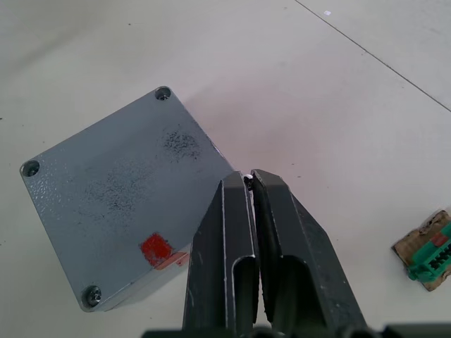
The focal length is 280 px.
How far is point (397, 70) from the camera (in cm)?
20.7
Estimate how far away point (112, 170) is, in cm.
11.7
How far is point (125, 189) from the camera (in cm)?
11.2
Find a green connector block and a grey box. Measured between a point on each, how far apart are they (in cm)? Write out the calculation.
Green connector block: at (431, 260), depth ≈ 14.1 cm
Grey box: at (122, 193), depth ≈ 11.1 cm
Gap across the image ≈ 15.3 cm
Depth gap = 14.1 − 11.1 = 3.0 cm
Straight-line distance = √(gap across the image² + depth gap²) = √(15.3² + 3.0²) = 15.6 cm
